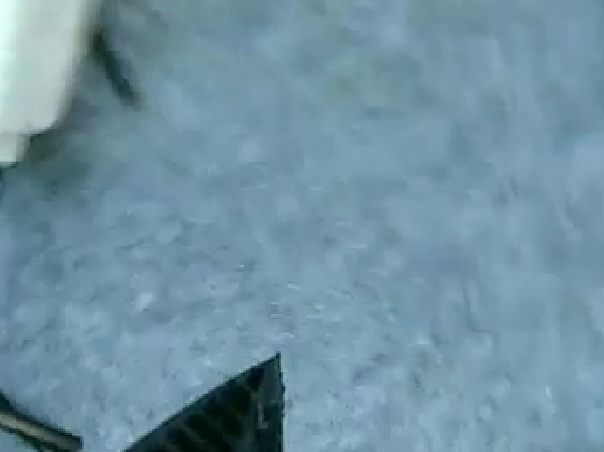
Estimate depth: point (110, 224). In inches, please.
7.9 inches
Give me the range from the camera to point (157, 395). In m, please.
0.207 metres
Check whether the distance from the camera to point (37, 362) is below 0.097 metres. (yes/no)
No
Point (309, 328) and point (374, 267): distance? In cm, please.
2.3 centimetres
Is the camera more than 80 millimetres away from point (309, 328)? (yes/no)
Yes
